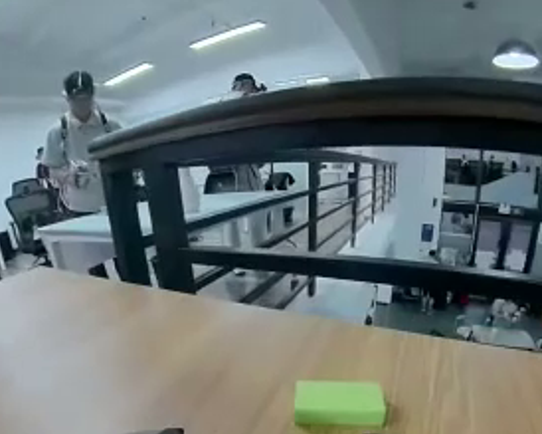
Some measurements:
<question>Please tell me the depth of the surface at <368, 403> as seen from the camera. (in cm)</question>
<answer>Approximately 17.1 cm.</answer>
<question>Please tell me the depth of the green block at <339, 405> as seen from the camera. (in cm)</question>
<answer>Approximately 17.1 cm.</answer>
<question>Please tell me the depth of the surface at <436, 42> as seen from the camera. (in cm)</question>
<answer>Approximately 434.9 cm.</answer>
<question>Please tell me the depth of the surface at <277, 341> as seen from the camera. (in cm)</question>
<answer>Approximately 27.6 cm.</answer>
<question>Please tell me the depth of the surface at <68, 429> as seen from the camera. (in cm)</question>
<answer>Approximately 15.9 cm.</answer>
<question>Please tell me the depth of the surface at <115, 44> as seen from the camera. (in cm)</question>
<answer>Approximately 508.9 cm.</answer>
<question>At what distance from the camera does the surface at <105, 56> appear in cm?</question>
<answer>Approximately 541.9 cm.</answer>
